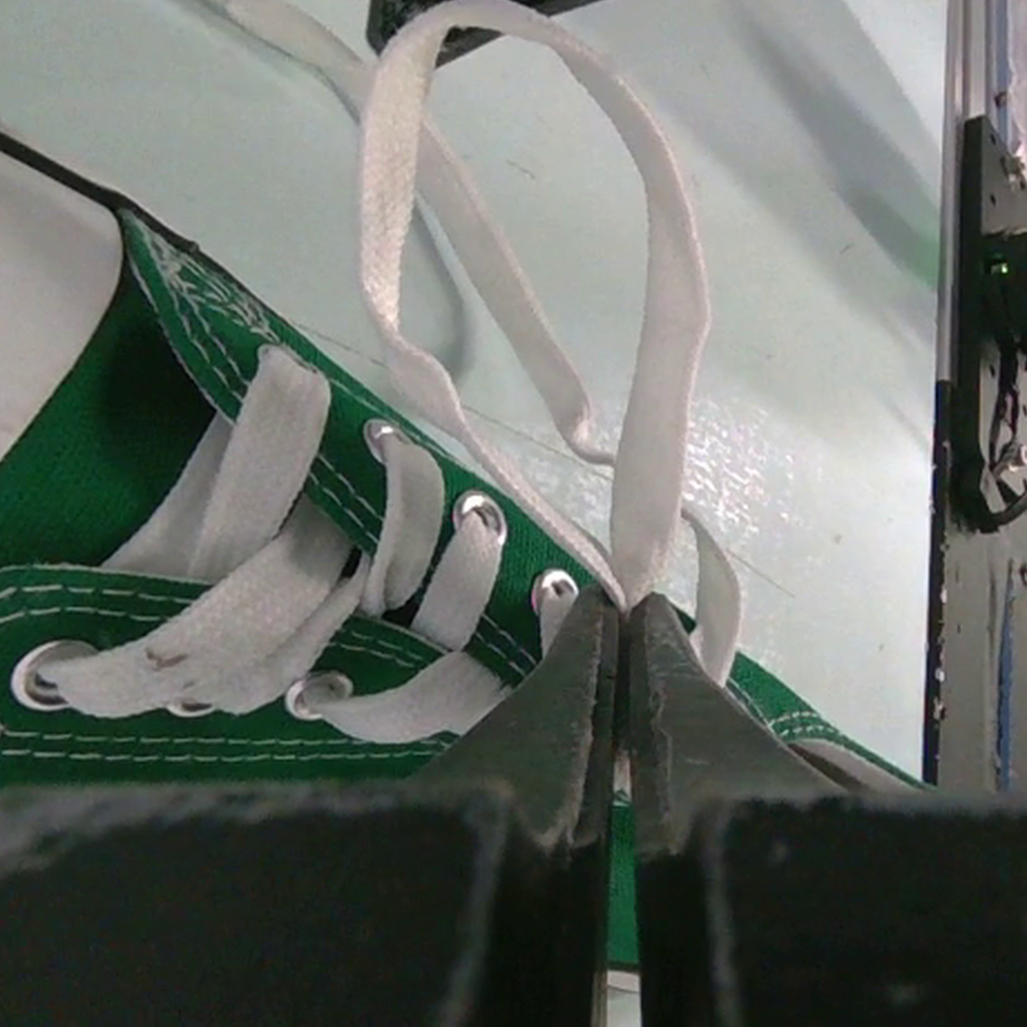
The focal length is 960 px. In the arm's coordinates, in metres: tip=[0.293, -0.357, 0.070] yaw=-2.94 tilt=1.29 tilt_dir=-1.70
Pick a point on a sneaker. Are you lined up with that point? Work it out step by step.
Sneaker: at (99, 557)
Going straight down, the gripper lands at: (389, 639)
Error right in the image ≈ -0.068 m
Error up in the image ≈ 0.001 m
Image right, in the arm's axes = (cos(yaw), sin(yaw)) = (cos(-2.94), sin(-2.94)) = (-0.980, -0.200)
Image up, in the arm's axes = (-sin(yaw), cos(yaw)) = (0.200, -0.980)
Move = error right × image right + error up × image up = -0.068 × (-0.980, -0.200) + 0.001 × (0.200, -0.980) = (0.067, 0.013) m
Goal = tip + move = (0.293, -0.357) + (0.067, 0.013) = (0.360, -0.344) m
Length of the move = √(0.067² + 0.013²) = 0.068 m
Lined up (within 0.02 m)? 0.068 ≥ 0.02, so no
